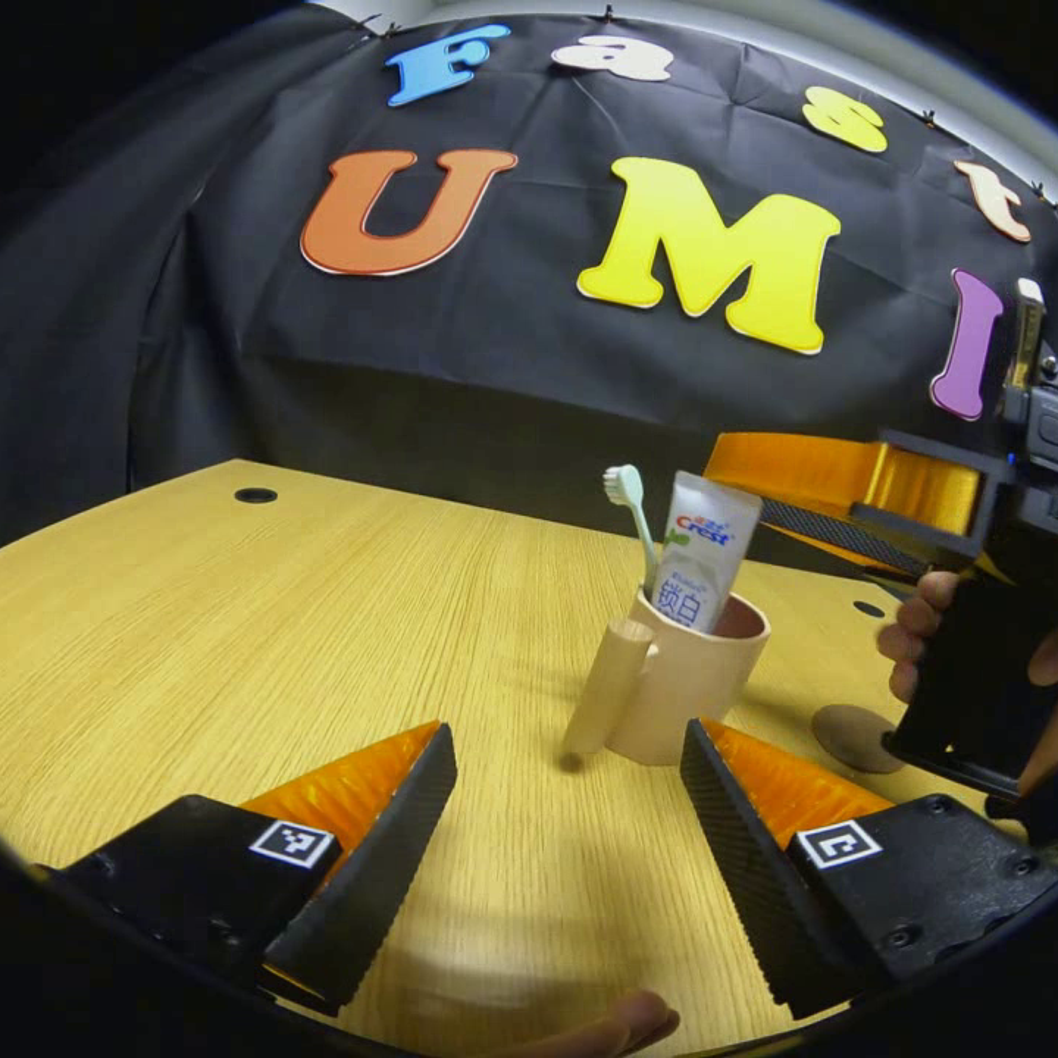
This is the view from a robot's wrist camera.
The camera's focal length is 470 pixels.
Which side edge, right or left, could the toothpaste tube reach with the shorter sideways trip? right
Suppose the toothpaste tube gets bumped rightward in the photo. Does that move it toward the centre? no
